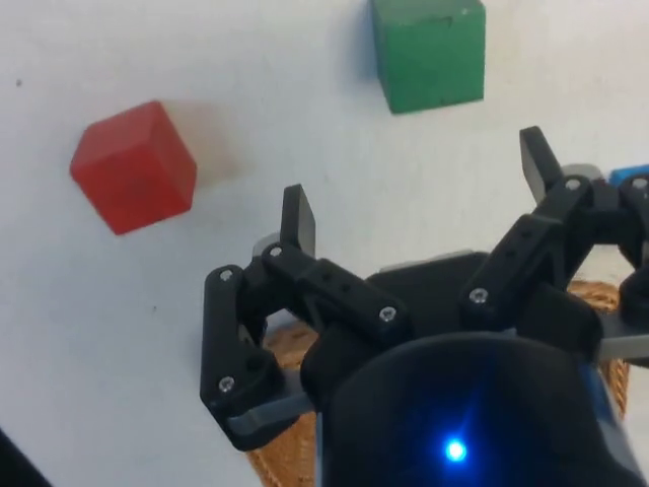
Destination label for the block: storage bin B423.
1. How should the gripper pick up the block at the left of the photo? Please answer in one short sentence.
Align the fingers with two opposite sides of the block and close them gently.
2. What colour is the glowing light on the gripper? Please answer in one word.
Blue
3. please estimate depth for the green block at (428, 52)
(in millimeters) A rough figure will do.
Along the camera's viewing axis, the green block at (428, 52) is 309 millimeters out.
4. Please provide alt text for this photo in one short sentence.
A black robotic gripper is positioned above a pale surface with coloured blocks and a wicker basket.
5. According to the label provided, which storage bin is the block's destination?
Storage bin B423
